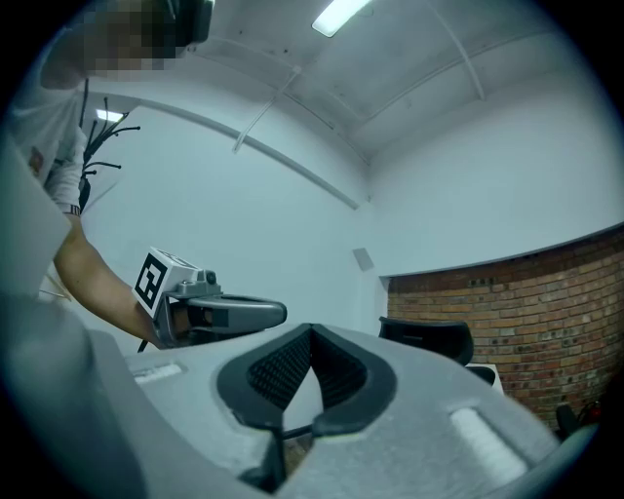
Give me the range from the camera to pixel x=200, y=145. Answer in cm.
It's about 80.5 cm away.
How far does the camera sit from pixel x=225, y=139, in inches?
Pixel x=225, y=139 sits about 36.5 in away.
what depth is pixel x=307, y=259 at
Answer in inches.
44.9 in from the camera.
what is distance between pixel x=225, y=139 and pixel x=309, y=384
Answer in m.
Best guess: 2.053 m.
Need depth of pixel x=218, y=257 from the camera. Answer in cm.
Maybe 78.5 cm.
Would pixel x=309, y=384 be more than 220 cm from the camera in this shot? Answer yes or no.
no
